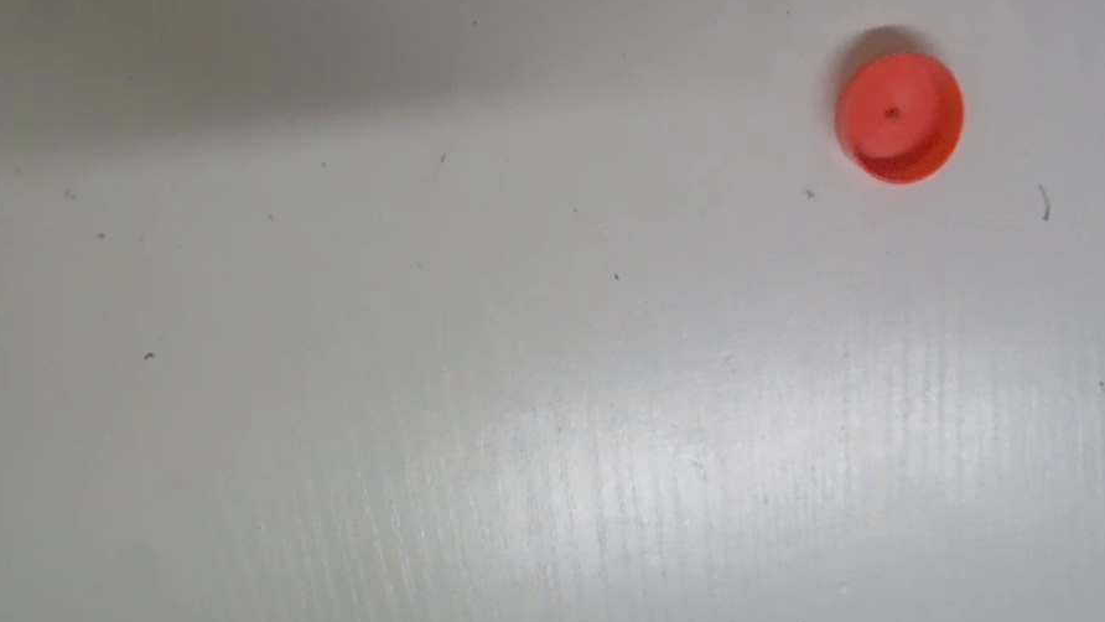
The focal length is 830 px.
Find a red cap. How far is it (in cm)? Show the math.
Position in the image: (904, 105)
Edge pixels: (856, 162), (948, 70)
Apparent size = √((948 - 856)² + (162 - 70)²) = 130 px
True size ≈ 2.7 cm
Distance = focal length · true size / apparent size = 830 · 2.7 / 130 = 17.2 cm
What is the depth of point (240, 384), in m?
0.182
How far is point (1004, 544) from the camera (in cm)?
21.0
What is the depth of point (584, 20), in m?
0.173
